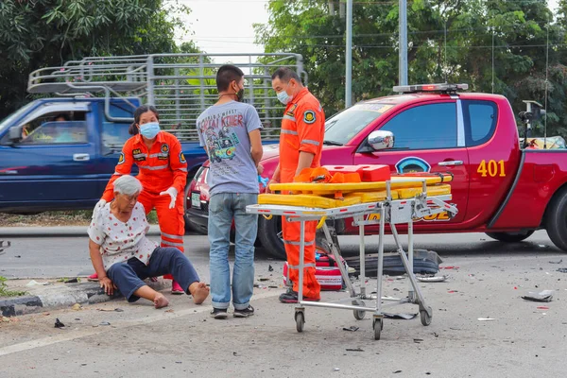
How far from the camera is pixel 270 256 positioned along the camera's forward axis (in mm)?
10164

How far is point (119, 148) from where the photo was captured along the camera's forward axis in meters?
12.6

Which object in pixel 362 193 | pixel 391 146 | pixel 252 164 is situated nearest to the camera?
pixel 362 193

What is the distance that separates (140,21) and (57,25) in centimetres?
179

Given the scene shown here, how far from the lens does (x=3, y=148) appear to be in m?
12.3

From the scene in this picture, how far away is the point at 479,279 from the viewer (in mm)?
8602

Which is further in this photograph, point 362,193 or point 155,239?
point 155,239

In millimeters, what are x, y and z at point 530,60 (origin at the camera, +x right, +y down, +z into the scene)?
(10855, -5624, 39312)

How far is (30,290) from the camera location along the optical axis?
7383mm

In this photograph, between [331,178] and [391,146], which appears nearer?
[331,178]

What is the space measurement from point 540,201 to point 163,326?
5.30 metres

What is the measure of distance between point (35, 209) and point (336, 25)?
27491 mm

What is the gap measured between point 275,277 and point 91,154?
184 inches

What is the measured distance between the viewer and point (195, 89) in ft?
44.5

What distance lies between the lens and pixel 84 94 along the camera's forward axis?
13.4 metres

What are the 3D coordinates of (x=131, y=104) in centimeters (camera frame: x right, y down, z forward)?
(-218, -121, 1284)

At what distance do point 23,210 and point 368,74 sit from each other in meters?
26.6

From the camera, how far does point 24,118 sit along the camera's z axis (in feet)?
40.8

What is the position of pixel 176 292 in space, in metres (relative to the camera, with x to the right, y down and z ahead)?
(-0.93, 0.90, 7.76)

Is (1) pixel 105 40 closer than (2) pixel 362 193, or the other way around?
(2) pixel 362 193

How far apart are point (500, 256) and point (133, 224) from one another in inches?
189

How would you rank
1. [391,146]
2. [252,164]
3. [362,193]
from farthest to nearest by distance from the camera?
[391,146]
[252,164]
[362,193]

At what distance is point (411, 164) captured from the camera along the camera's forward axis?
972 centimetres
